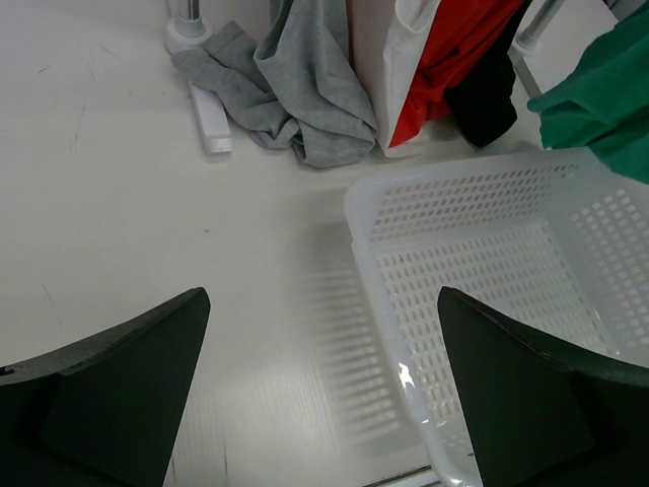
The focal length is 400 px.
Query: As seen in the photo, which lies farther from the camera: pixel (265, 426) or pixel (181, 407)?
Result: pixel (265, 426)
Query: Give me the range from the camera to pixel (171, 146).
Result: 43.8 centimeters
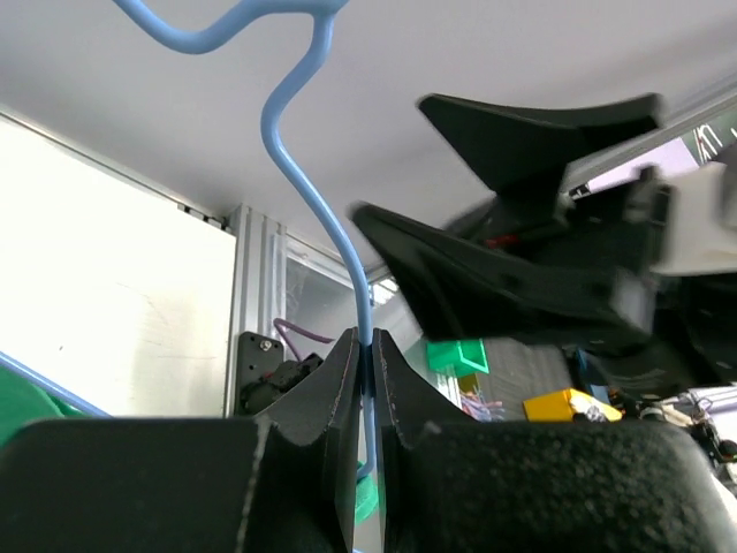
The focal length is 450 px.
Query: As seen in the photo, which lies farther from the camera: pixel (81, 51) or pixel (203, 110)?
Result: pixel (203, 110)
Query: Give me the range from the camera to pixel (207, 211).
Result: 67.9 centimeters
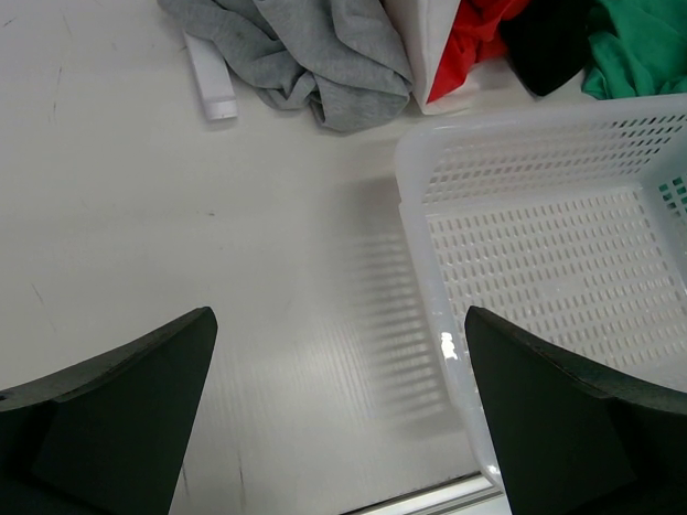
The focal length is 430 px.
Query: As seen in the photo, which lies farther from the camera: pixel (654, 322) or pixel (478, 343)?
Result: pixel (654, 322)
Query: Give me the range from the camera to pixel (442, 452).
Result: 34.9 centimeters
